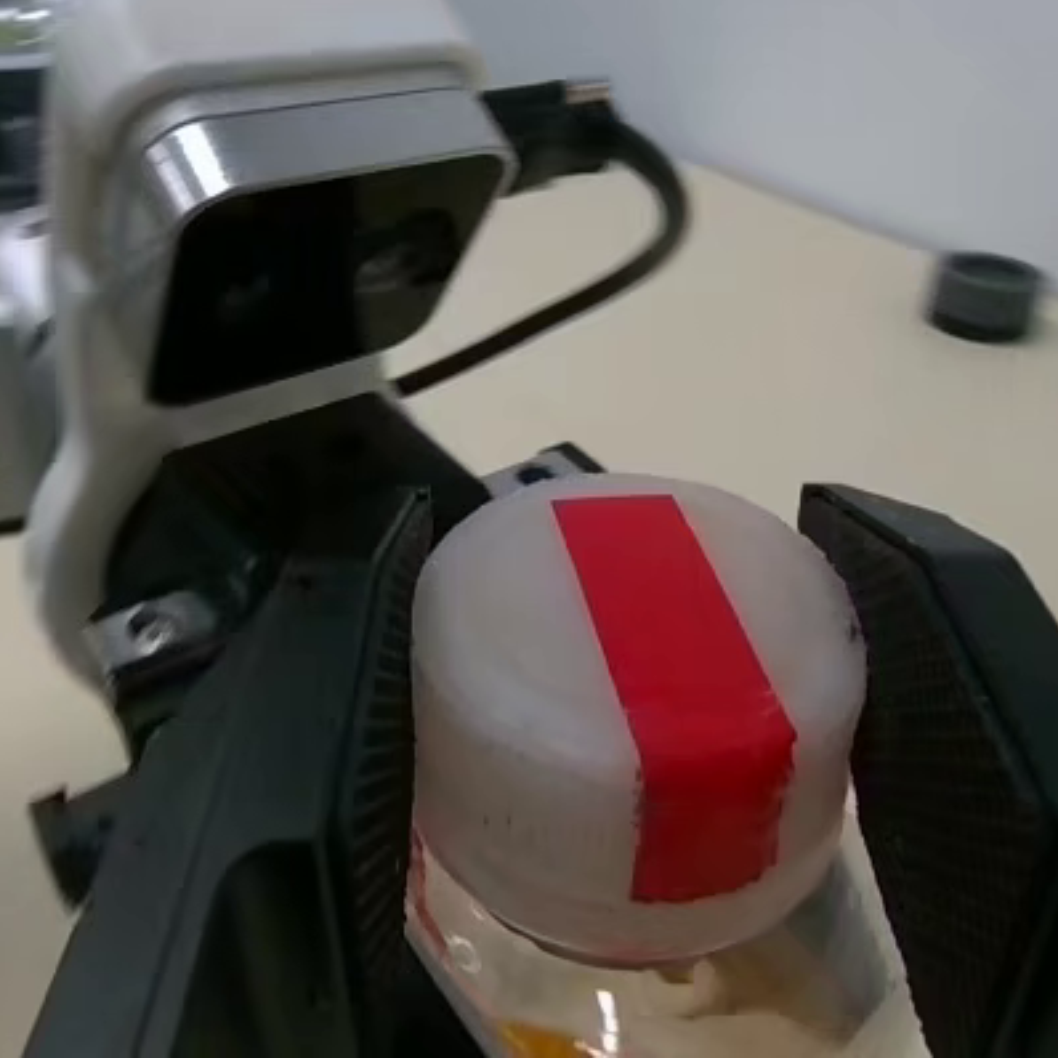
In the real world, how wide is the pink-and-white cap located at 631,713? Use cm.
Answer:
3.3 centimeters
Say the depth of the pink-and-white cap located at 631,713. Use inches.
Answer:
3.0 inches
